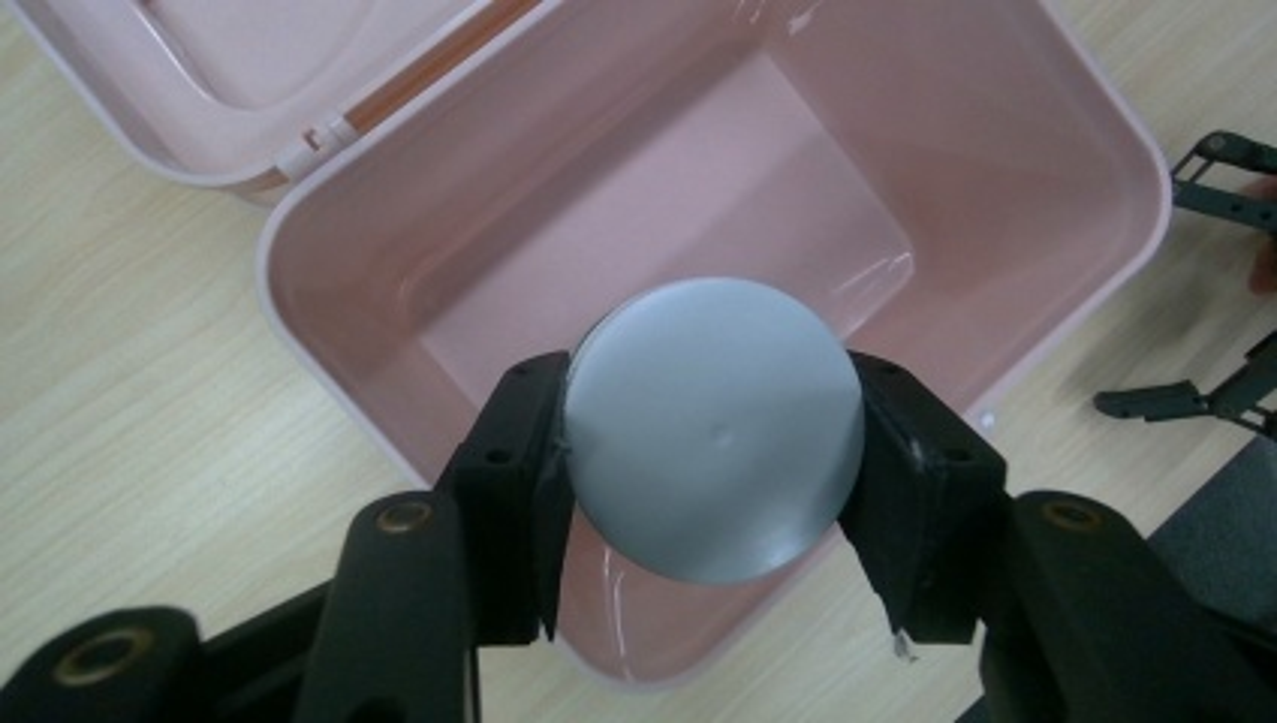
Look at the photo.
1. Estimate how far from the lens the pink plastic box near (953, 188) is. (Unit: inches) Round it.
~10 in.
